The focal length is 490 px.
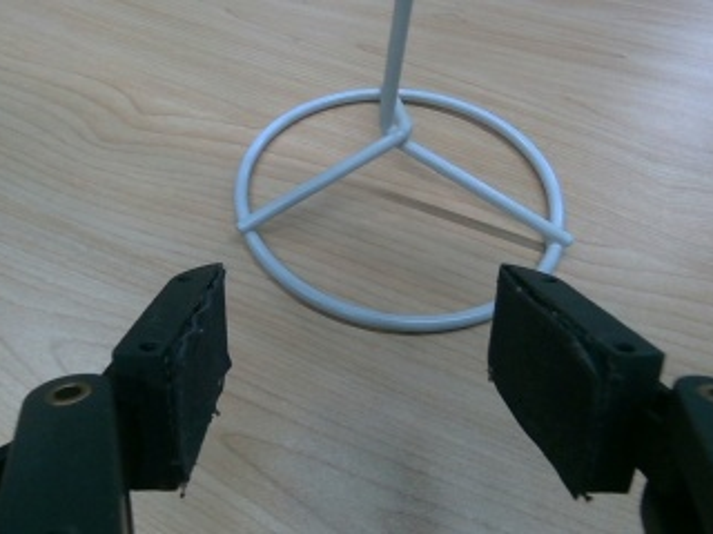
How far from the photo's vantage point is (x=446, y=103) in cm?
24.1

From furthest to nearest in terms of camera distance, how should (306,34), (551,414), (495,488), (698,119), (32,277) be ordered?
(306,34) > (698,119) > (32,277) > (495,488) > (551,414)

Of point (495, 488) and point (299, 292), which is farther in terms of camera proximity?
point (299, 292)

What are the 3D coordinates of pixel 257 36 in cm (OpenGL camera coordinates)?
(-5.8, 13.4, -27.7)

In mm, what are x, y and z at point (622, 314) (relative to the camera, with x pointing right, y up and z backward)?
(94, -17, -179)

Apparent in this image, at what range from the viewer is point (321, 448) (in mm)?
142

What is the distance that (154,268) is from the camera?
0.574ft

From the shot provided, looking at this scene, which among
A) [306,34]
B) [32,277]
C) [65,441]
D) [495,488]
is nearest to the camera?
[65,441]

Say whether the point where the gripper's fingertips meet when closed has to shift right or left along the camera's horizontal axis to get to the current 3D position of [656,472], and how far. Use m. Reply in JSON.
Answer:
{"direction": "right", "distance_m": 0.041}

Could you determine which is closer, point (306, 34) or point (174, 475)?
point (174, 475)

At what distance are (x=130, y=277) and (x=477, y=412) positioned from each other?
12.8 centimetres

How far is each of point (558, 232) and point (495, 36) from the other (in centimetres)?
15.9

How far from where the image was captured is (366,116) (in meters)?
0.237

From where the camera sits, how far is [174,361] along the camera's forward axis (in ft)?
0.224

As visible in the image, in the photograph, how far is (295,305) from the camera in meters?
0.170

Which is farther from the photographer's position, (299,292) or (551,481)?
(299,292)

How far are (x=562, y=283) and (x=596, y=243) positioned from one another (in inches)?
4.69

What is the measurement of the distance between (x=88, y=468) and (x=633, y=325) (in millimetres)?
178

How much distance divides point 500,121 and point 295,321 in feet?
0.462

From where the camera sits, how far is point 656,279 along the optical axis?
0.189 m

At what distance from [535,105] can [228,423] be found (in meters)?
0.212

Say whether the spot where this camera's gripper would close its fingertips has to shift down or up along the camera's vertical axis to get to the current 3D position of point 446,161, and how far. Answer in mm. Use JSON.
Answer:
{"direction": "up", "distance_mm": 54}

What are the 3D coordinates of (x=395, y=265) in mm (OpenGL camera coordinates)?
(14, 0, -184)

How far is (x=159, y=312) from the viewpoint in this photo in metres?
0.077

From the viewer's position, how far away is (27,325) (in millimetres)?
157

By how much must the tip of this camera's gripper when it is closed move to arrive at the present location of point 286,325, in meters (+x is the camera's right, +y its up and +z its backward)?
(-0.024, -0.014, -0.052)

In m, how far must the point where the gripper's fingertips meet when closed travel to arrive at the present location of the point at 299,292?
0.060
